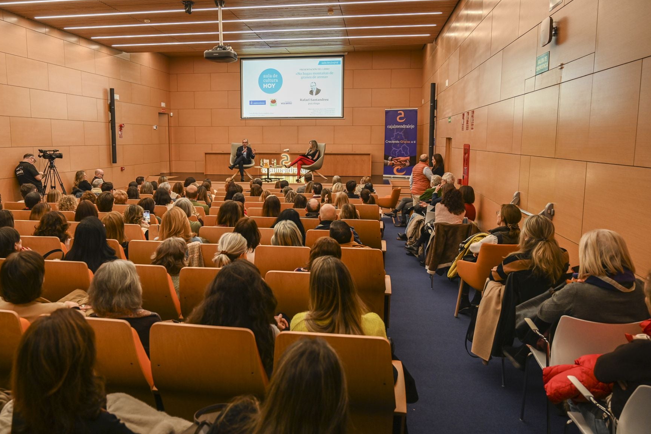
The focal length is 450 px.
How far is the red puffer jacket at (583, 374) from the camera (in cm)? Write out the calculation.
Endpoints: (551, 401), (611, 383)
Real size ≈ 28.9 cm
Size in the image = √((611 − 551)² + (401 − 383)²) = 63 px
Distance = focal length × real size / size in the image = 450 × 28.9 / 63 = 206.4 cm
